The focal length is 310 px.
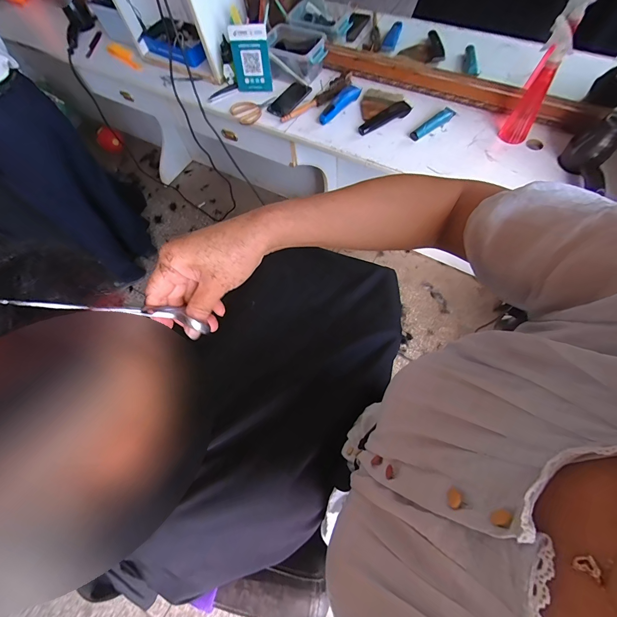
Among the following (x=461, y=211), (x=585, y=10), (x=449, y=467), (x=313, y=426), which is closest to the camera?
(x=449, y=467)

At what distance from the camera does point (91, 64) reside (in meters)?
1.216

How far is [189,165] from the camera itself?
1922mm

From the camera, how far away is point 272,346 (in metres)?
0.637

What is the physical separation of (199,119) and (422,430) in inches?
49.63

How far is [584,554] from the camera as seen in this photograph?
0.140 meters

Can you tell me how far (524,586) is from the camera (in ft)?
0.466

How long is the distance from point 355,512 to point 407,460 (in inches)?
2.65

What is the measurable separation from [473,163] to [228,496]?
3.104ft

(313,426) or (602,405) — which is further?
(313,426)

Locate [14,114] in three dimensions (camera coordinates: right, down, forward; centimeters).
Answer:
(-90.4, -59.8, 95.0)

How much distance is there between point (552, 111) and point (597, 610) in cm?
111.8

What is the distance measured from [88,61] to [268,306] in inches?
52.33

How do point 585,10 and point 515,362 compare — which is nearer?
point 515,362

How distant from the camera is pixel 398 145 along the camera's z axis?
886 mm

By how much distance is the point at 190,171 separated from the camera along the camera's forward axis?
1924 mm

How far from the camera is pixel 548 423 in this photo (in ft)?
0.588

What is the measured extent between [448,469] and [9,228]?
1.612 m

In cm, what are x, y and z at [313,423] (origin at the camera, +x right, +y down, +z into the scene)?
(0.9, 20.1, 53.9)

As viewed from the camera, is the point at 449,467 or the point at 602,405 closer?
the point at 602,405

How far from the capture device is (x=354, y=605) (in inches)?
8.28

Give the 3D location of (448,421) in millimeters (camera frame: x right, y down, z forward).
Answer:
(104, 84, 228)

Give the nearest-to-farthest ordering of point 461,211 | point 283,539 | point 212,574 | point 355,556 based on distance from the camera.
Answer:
point 355,556
point 461,211
point 212,574
point 283,539
